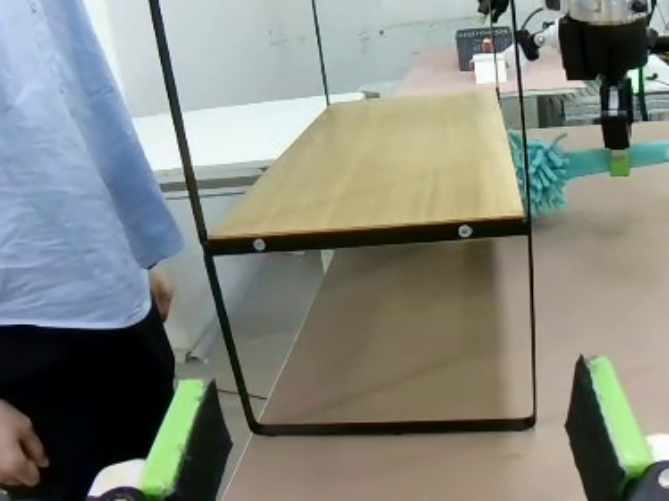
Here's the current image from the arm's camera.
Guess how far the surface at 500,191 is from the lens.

The depth is 40.5 cm.

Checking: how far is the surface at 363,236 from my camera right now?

Somewhere near 38.6 cm.

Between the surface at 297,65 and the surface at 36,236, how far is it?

About 323.3 cm.

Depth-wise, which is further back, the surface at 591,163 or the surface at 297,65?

The surface at 297,65, it's more distant.

